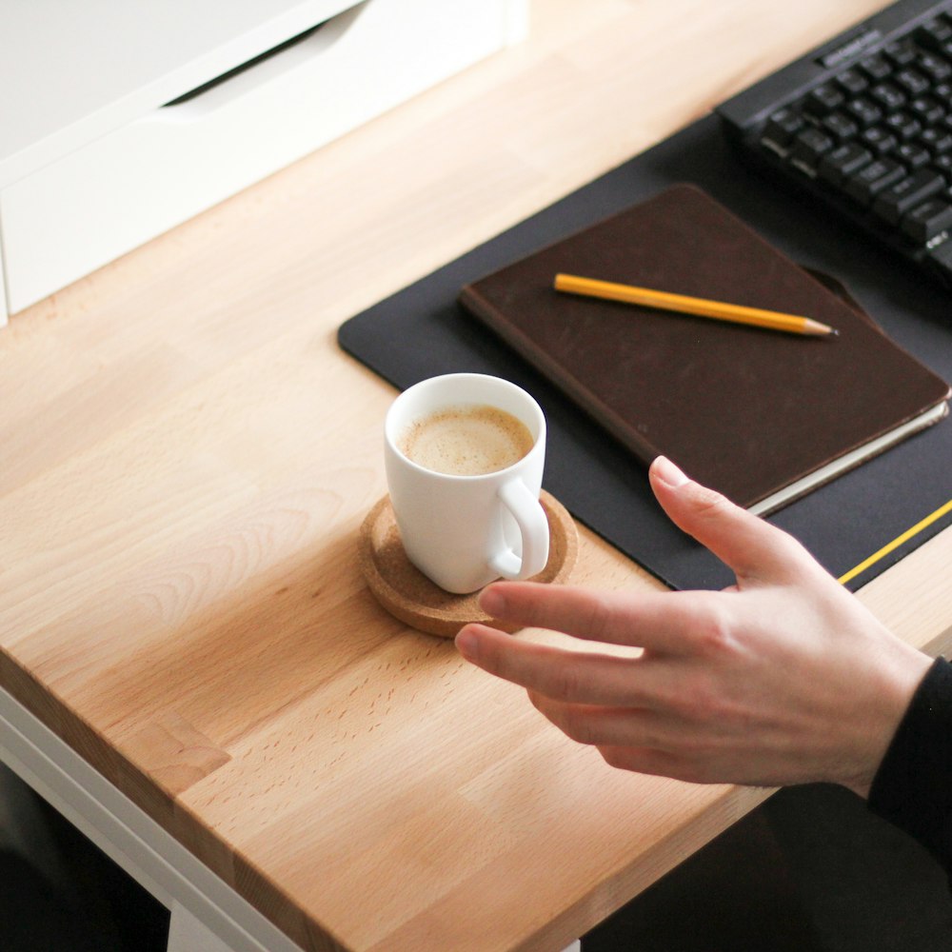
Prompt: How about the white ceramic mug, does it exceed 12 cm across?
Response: No

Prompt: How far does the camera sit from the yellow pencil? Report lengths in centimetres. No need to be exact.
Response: 103 cm

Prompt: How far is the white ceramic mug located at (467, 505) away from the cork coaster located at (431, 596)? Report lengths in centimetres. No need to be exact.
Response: 6 cm

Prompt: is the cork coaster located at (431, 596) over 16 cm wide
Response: No

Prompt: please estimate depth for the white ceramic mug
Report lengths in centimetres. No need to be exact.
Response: 87 cm

